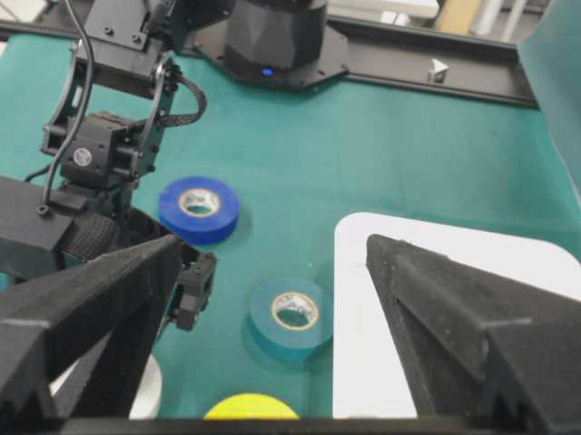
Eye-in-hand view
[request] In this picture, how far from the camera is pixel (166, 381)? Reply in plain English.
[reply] The depth is 408mm.
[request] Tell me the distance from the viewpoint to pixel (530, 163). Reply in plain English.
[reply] Approximately 682mm.
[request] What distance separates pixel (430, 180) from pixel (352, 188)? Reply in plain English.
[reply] ~93mm
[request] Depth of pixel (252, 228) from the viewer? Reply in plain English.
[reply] The camera is 530mm from pixel (252, 228).
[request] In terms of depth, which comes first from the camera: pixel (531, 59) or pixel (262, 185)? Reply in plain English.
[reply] Pixel (262, 185) sits closer.
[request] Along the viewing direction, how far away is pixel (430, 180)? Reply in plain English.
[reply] Roughly 626mm.
